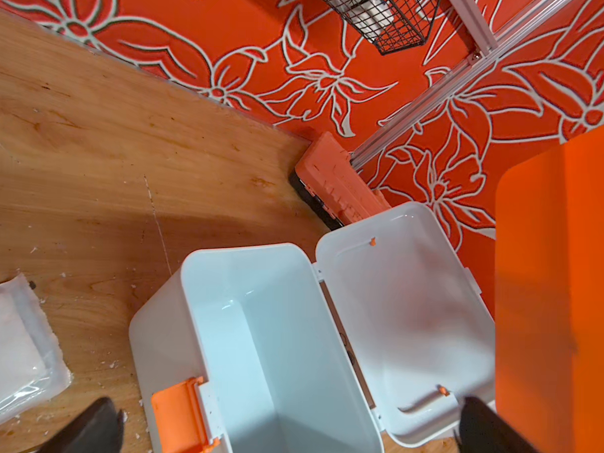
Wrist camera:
I'd like to know the vertical offset, gripper frame, from my fingers' line to the orange latch at pixel 187,442. Roughly 13.3 centimetres down.
Moving forward 20 centimetres along where it's aimed, does the hand stay short of the lid at pixel 403,290? Yes
Determine whether the lid at pixel 403,290 is positioned to the right of the gripper in the frame. Yes
Along the approach direction, how far must the gripper still advance to reach the orange latch at pixel 187,442? 7.5 centimetres or so.
